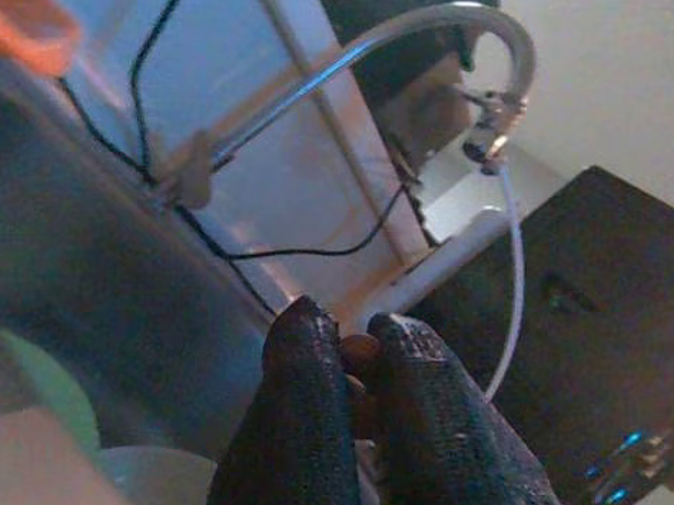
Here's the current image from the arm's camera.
Which is nearer to us in this shot, the point at (x=404, y=96) or the point at (x=149, y=136)?
Answer: point at (x=149, y=136)
How far is the point at (x=249, y=135) from me, looking through this camera? In millimetres, please.
Answer: 548
The point at (x=140, y=7) is how far from the camera? In millimetres, please.
Answer: 497
Where along the depth axis is the point at (x=92, y=405), counting from the camera? In millimetres, please.
Answer: 531
